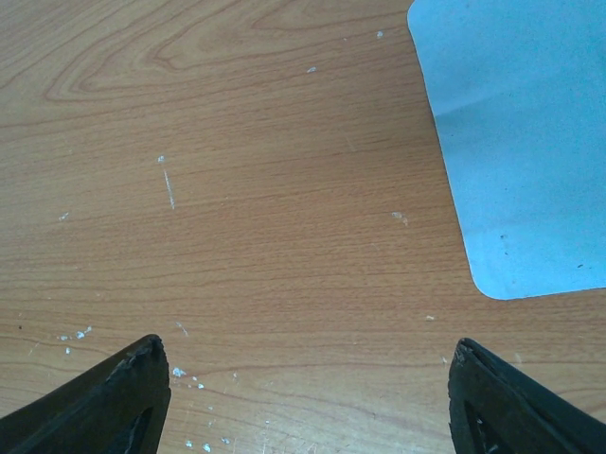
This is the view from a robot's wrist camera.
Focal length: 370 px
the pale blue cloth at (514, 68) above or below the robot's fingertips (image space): above
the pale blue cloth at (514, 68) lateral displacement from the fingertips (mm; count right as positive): 84
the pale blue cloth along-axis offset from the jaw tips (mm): 94
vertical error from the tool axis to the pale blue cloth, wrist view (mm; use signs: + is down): -60
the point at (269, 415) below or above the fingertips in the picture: below
